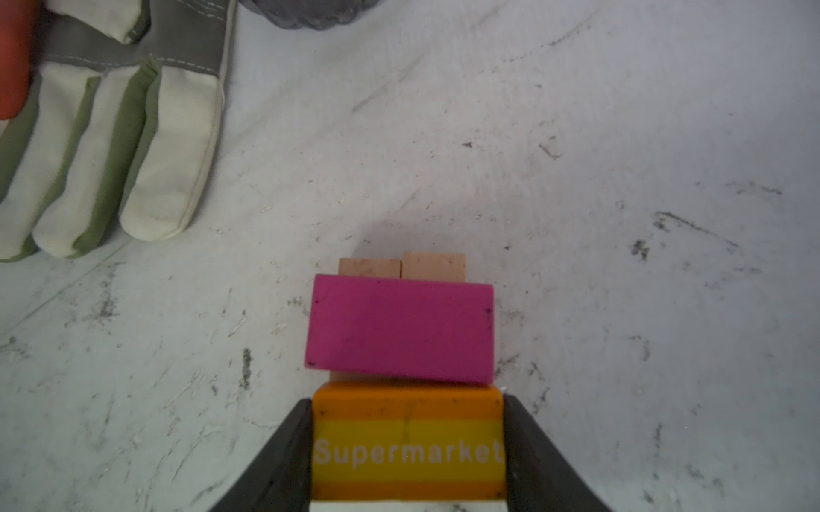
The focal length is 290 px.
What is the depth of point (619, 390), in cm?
11.2
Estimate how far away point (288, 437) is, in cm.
7.5
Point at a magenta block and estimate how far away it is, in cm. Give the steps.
Position in the image: (399, 328)
Edge pixels: (309, 324), (493, 335)
Apparent size = √((493 − 309)² + (335 − 324)²) = 184 px
Actual size ≈ 6.0 cm
Distance from the camera = focal length × actual size / apparent size = 290 × 6.0 / 184 = 9.5 cm
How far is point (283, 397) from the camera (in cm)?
11.8
